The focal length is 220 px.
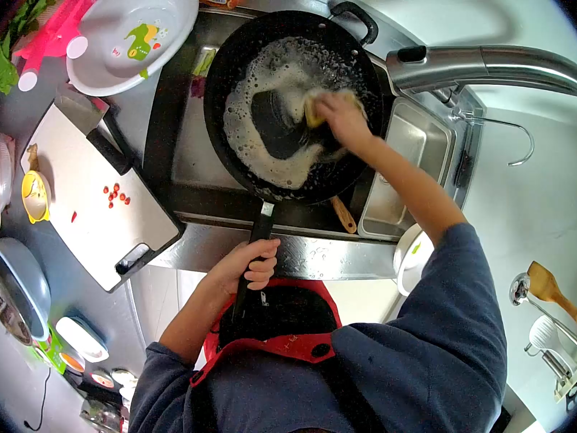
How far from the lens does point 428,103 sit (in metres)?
0.44

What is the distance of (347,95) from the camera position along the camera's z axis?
0.41 m

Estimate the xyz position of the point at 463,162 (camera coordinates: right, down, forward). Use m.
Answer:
(0.528, -0.163, 0.500)

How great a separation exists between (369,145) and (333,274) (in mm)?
306

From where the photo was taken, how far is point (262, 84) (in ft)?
1.20

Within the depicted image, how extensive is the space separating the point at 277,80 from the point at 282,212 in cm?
25.7

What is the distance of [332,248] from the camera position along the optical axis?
19.28 inches

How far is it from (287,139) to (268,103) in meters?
0.08

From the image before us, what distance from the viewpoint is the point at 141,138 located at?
30.0 centimetres

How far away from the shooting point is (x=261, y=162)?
0.41 metres

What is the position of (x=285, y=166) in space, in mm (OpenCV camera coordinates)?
(-6, -98, 431)

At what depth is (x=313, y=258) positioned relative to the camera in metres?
0.48

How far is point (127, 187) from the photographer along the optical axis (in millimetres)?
302

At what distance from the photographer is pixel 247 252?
12.68 inches

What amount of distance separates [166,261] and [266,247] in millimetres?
299

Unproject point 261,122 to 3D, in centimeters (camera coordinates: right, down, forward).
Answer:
(-5.2, -17.9, 39.7)
